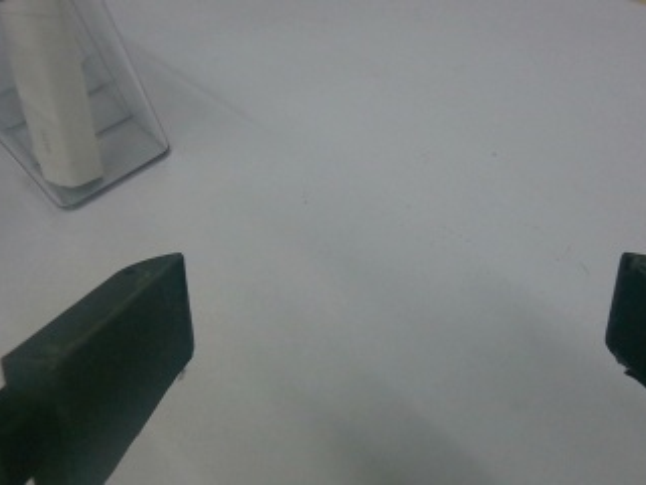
<question>Can you estimate how far the surface at (x=182, y=342) is from the surface at (x=546, y=384) (cm)? Return JSON.</question>
<answer>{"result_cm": 11.7}</answer>
<question>Please report the distance between the lens and the surface at (x=408, y=37). Answer in cm. Return JSON.</question>
<answer>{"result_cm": 27.8}</answer>
<question>Estimate the depth separation of the surface at (x=426, y=211) relative to the surface at (x=463, y=346). Answer in cm. Return JSON.</question>
<answer>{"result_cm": 3.8}</answer>
<question>What distance is the surface at (x=546, y=384) from the camera at (cm)? Return JSON.</question>
<answer>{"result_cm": 14.0}</answer>
<question>What's farther from the viewpoint: the surface at (x=182, y=342) or the surface at (x=598, y=235)? Return JSON.</question>
<answer>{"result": "surface at (x=598, y=235)"}</answer>
<question>depth of the surface at (x=41, y=380)
Answer in cm. Return JSON.</question>
<answer>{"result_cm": 6.0}</answer>
